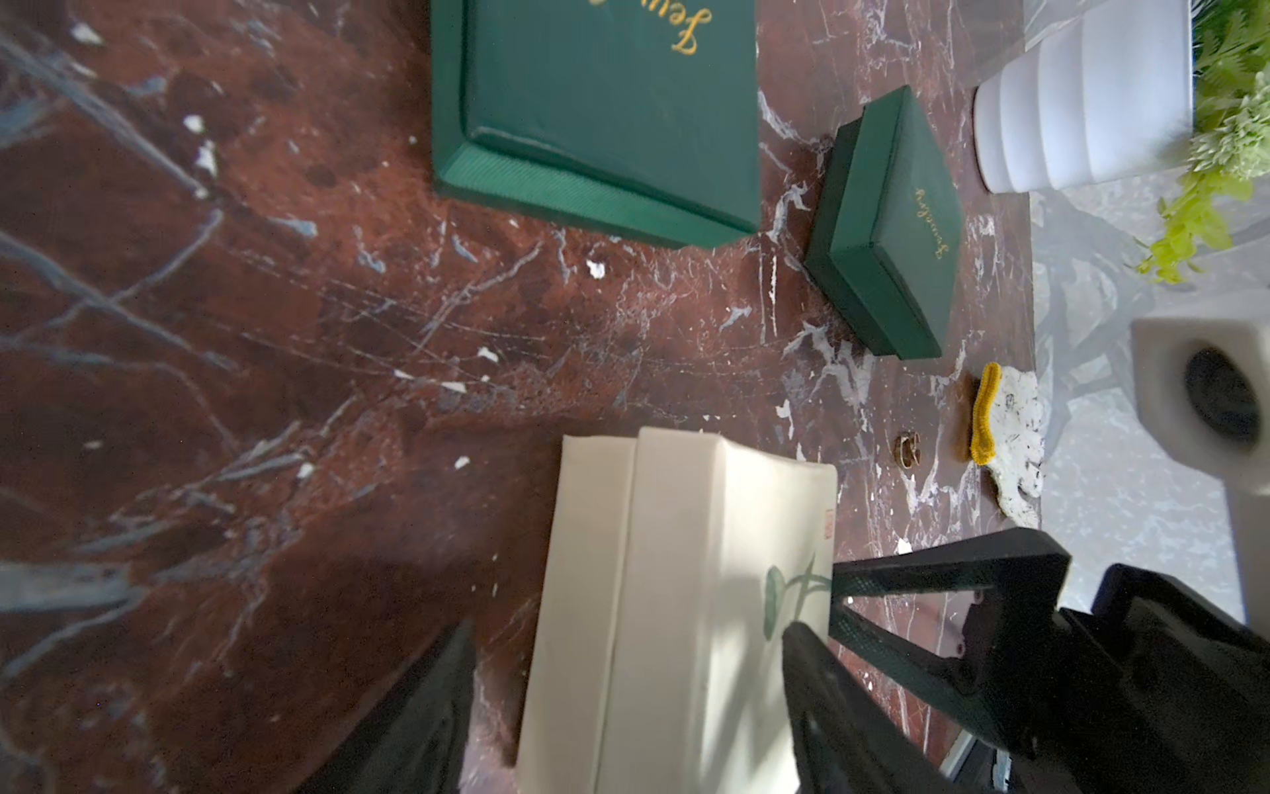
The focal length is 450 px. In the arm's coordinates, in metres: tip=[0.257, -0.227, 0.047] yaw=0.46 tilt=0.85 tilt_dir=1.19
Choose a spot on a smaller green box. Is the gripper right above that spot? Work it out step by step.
Smaller green box: at (891, 227)
Where the gripper would land: (632, 647)
Error right in the image ≈ 0.133 m
Error up in the image ≈ 0.119 m
Image right, in the arm's axes = (cos(yaw), sin(yaw)) = (cos(0.46), sin(0.46)) = (0.896, 0.444)
Image up, in the arm's axes = (-sin(yaw), cos(yaw)) = (-0.444, 0.896)
Move = error right * image right + error up * image up = 0.133 * (0.896, 0.444) + 0.119 * (-0.444, 0.896) = (0.066, 0.166) m
New position = tip + move = (0.257, -0.227) + (0.066, 0.166) = (0.323, -0.061) m
Distance to move = sqrt(0.066^2 + 0.166^2) = 0.179 m
Lined up (within 0.02 m)? 0.179 >= 0.02, so no
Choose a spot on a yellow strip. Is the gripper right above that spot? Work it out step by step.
Yellow strip: at (985, 423)
Where the gripper would land: (632, 647)
Error right in the image ≈ 0.381 m
Error up in the image ≈ 0.044 m
Image right, in the arm's axes = (cos(yaw), sin(yaw)) = (cos(0.46), sin(0.46)) = (0.896, 0.444)
Image up, in the arm's axes = (-sin(yaw), cos(yaw)) = (-0.444, 0.896)
Move = error right * image right + error up * image up = 0.381 * (0.896, 0.444) + 0.044 * (-0.444, 0.896) = (0.322, 0.209) m
New position = tip + move = (0.257, -0.227) + (0.322, 0.209) = (0.579, -0.018) m
Distance to move = sqrt(0.322^2 + 0.209^2) = 0.384 m
Lined up (within 0.02 m)? 0.384 >= 0.02, so no
